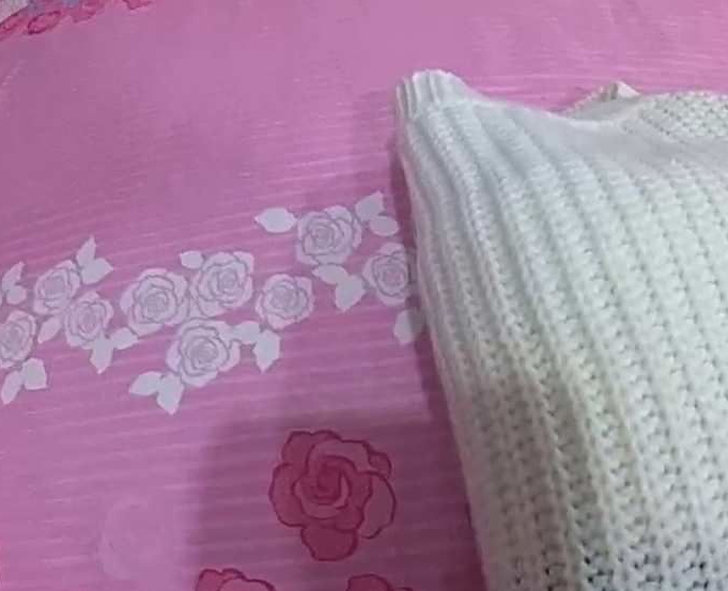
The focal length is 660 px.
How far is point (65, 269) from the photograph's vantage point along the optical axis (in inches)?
9.53

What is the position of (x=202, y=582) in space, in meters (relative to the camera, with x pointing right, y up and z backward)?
(-0.050, -0.082, -0.176)

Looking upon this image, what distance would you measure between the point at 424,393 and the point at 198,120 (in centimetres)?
16.2

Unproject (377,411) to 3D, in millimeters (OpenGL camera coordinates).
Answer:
(4, -35, -197)

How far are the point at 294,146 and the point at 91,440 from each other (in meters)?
0.135

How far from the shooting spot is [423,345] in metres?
0.207

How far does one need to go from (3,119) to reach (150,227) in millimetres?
142

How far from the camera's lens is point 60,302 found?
0.234m

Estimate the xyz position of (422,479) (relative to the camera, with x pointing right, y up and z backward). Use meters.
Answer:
(0.017, -0.053, -0.184)

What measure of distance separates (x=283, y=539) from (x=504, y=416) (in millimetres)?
80

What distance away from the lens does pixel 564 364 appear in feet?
0.452

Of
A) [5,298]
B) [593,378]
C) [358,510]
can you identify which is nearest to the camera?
[593,378]

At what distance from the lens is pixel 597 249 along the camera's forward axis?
0.148 m

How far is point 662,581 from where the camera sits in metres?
0.109

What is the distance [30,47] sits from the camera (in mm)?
336

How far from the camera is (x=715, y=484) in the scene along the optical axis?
11.6cm

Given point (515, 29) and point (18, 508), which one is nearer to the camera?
point (18, 508)

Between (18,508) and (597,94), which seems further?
(597,94)

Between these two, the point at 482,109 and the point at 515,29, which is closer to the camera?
the point at 482,109

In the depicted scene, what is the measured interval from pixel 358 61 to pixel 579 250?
0.171 meters

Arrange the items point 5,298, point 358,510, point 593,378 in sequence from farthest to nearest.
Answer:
point 5,298
point 358,510
point 593,378

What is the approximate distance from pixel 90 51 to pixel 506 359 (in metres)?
0.294

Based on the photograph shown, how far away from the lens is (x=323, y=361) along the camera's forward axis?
0.208 m
